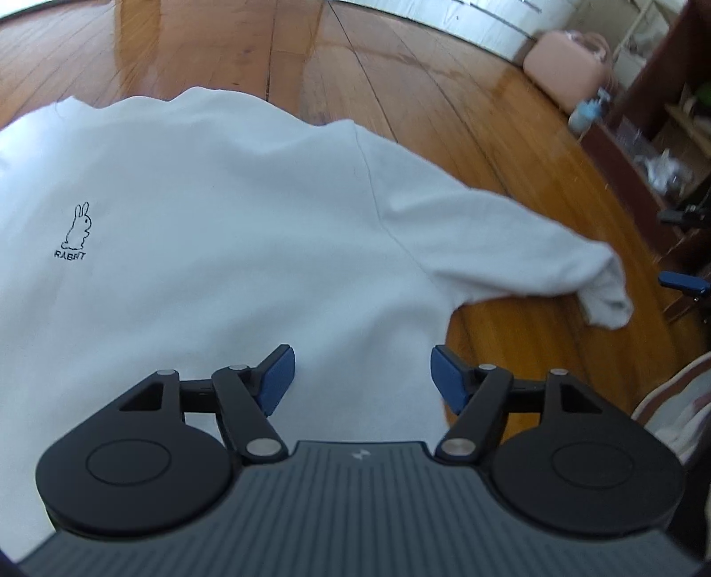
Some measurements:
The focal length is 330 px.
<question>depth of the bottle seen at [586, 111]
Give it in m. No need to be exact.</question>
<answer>0.71 m</answer>
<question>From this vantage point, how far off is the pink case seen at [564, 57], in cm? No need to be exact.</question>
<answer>75 cm</answer>
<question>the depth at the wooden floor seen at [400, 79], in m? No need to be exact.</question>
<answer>0.46 m</answer>
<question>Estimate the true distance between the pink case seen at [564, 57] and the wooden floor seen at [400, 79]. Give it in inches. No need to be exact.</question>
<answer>31 in</answer>
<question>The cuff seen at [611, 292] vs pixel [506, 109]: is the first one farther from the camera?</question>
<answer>no</answer>
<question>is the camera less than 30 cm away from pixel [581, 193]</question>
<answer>no</answer>
